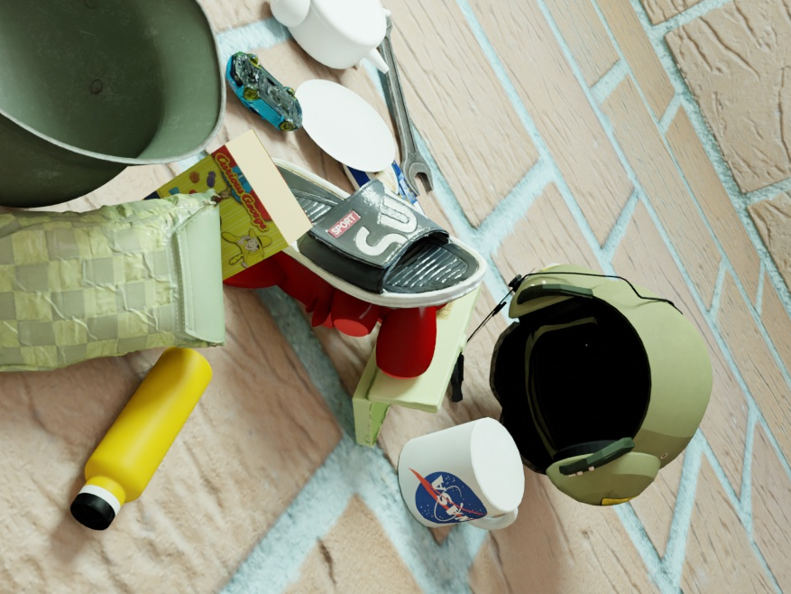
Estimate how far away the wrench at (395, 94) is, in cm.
107.5
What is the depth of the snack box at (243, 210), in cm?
66.1
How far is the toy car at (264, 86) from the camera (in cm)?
84.7
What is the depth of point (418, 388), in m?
0.785
